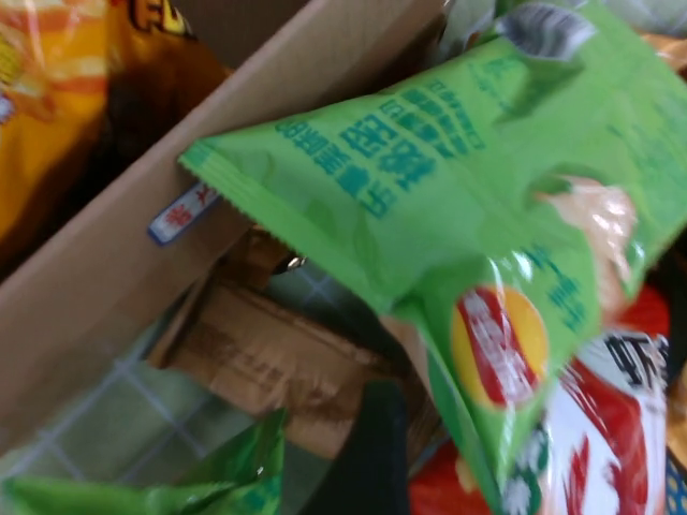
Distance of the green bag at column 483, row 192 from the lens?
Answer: It's roughly 191 millimetres from the lens.
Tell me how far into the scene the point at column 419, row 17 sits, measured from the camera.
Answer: Depth: 279 millimetres.
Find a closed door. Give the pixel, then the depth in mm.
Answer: I don't see any closed door in this image.
